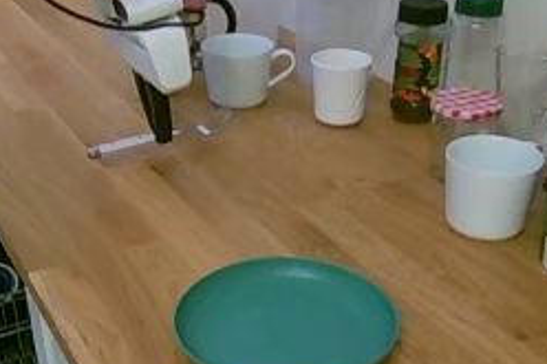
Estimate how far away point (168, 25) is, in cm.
91.4
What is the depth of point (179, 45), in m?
0.921
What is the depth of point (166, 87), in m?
0.936
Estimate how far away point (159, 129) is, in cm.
105.5
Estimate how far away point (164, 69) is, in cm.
92.5
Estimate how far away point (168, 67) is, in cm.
92.5
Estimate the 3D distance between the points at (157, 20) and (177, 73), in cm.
5.9
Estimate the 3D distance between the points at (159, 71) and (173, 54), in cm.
2.4
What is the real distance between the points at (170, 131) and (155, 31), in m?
0.174
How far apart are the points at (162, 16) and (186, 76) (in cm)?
6.8
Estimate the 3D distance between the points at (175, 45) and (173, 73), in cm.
3.1
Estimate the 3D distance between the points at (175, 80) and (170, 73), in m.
0.009
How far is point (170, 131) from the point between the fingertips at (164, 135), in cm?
1.6
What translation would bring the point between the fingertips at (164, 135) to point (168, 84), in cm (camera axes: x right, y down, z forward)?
2.1, -3.1, -14.2
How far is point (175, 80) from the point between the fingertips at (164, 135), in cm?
14.9
